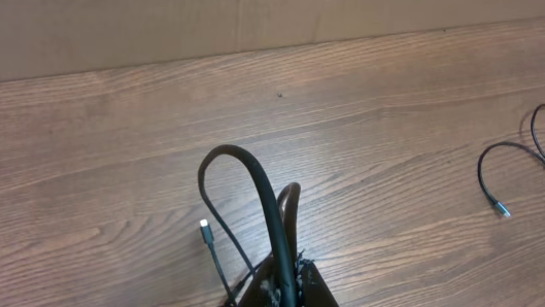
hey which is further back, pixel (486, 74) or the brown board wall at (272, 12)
Pixel (486, 74).

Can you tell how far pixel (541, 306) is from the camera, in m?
Around 0.517 meters.

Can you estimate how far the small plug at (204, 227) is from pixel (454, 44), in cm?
Around 61.9 centimeters.

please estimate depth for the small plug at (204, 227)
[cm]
Around 49.8 centimeters.

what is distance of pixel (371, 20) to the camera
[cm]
Around 61.3 centimeters.

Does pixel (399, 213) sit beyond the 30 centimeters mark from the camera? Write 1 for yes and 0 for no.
1

